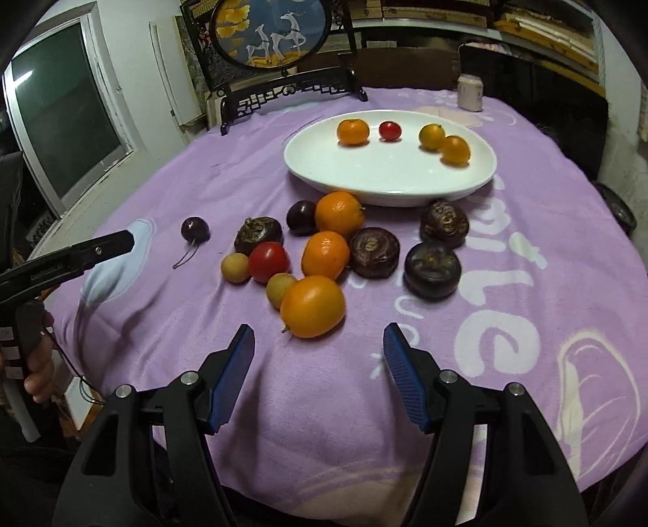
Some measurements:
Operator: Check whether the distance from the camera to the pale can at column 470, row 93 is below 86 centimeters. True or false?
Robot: true
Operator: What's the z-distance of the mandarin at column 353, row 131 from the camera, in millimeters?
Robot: 296 millimeters
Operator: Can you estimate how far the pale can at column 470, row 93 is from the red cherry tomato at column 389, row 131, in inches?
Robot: 13 inches
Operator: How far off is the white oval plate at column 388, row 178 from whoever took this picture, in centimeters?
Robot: 25 centimeters
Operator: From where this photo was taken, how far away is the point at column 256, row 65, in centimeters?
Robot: 47 centimeters
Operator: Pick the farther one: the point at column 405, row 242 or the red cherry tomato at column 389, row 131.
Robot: the red cherry tomato at column 389, row 131
